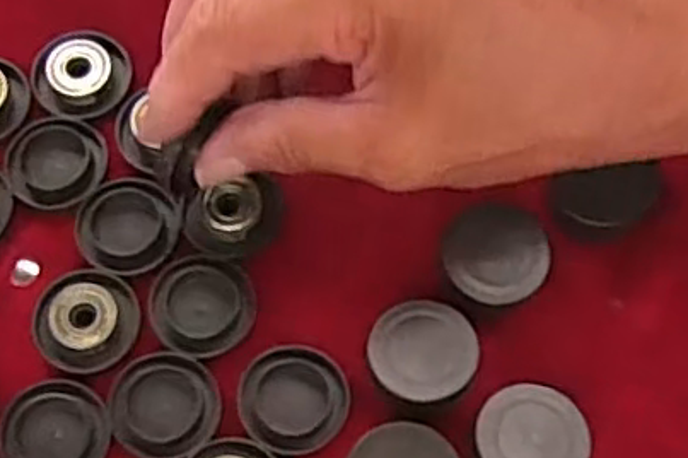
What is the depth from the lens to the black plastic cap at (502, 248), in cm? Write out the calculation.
Edge pixels: (439, 254), (552, 255)
True span across the view ≈ 3.5 cm
Apparent span = √((552 - 439)² + (255 - 254)²) = 113 px
Focal length ≈ 980 px
Depth = focal length · true span / apparent span = 980 · 3.5 / 113 = 30.4 cm
